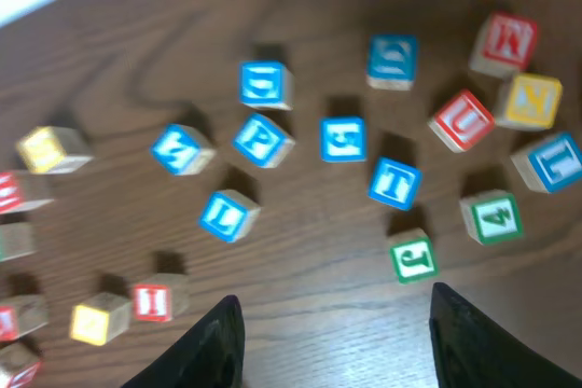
### Once the picture is rotated 180 degrees, which would have the smaller top-origin y pixel value, the similar blue cube near (392, 190) or the yellow cube near (525, 111)?
the similar blue cube

### Would it be false to say the yellow cube near (525, 111) is to the right of the similar blue cube near (392, 190) from the camera's view?
no

### Were the yellow cube near (525, 111) and the wooden cube near (100, 318) swapped, would the camera then see the yellow cube near (525, 111) to the left or right of the wooden cube near (100, 318)?
left

### Suppose the robot picks up the wooden cube near (100, 318), then the similar blue cube near (392, 190). Which way does its hand move between the picks, right or left?
right

### A scanner reads this picture one horizontal line at a time, beginning with the top line. Which of the wooden cube near (100, 318) or the similar blue cube near (392, 190) does it reach first?
the similar blue cube

